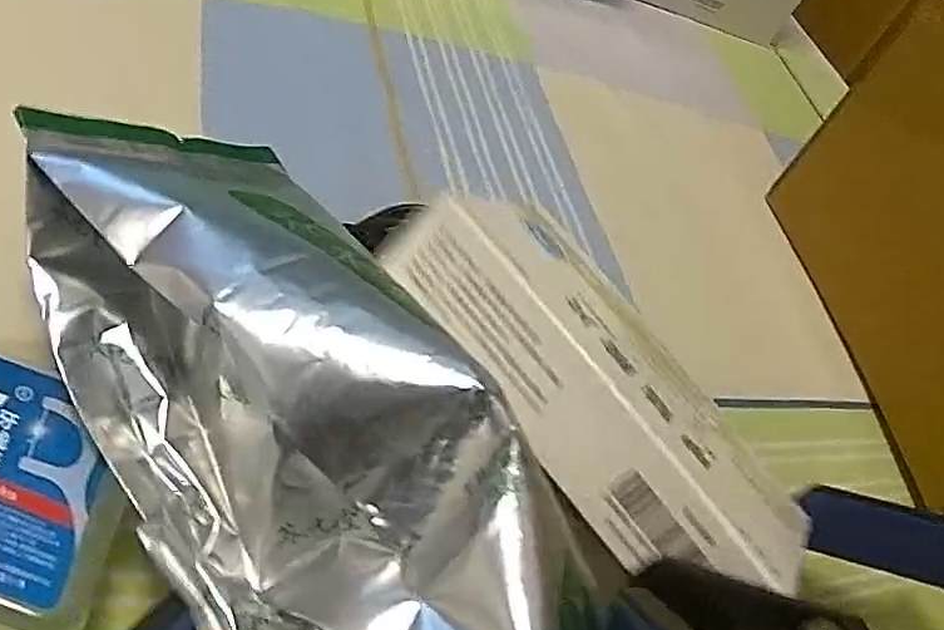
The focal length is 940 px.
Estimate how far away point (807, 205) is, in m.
0.380
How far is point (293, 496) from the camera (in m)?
0.139
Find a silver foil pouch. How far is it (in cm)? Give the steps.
Location: (341, 496)
Opposite edges: (150, 557), (499, 396)
Span in pixels = √((499 - 150)² + (557 - 396)²) = 384 px
True span ≈ 5.9 cm
Depth = focal length × true span / span in pixels = 940 × 5.9 / 384 = 14.4 cm
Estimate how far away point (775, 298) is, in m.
0.357
